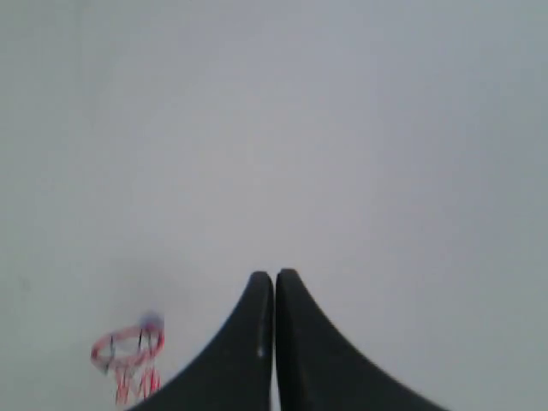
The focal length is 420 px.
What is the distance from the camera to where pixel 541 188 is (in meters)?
0.383

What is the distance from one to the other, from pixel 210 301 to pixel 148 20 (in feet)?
0.833

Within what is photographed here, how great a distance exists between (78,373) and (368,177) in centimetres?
33.4

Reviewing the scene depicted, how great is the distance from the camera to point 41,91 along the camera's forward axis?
1.174 feet

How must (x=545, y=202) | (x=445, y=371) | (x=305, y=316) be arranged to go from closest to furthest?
(x=305, y=316), (x=545, y=202), (x=445, y=371)

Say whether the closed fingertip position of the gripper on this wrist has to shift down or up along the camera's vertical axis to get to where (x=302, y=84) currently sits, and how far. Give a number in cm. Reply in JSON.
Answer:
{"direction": "up", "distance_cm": 12.3}

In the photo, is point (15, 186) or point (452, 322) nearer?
point (15, 186)

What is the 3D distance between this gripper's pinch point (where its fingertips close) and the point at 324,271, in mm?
282

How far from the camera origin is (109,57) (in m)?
0.354

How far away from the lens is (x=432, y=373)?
16.55 inches

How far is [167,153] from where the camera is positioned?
1.213 feet

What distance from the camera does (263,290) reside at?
0.101m

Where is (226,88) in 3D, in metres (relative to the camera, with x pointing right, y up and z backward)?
(-0.040, 0.086, -0.360)

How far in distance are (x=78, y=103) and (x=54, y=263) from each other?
0.148 m

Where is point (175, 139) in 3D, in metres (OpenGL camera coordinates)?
(-0.085, 0.043, -0.368)

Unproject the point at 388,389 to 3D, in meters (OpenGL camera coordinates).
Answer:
(0.017, -0.030, -0.063)

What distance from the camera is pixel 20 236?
1.259ft

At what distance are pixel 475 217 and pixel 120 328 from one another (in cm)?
34.7

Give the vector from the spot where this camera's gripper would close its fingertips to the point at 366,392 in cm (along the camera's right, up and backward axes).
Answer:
(1.2, 0.4, 5.7)

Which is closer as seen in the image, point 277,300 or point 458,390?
point 277,300

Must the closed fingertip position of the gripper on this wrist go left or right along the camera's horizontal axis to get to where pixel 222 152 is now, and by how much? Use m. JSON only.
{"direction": "left", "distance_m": 0.046}

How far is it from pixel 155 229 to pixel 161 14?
0.604 feet

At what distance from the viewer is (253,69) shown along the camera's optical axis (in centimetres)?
35.8

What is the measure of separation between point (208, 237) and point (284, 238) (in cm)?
7.0

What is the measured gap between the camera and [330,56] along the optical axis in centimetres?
35.8

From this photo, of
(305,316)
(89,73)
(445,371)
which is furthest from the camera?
(445,371)
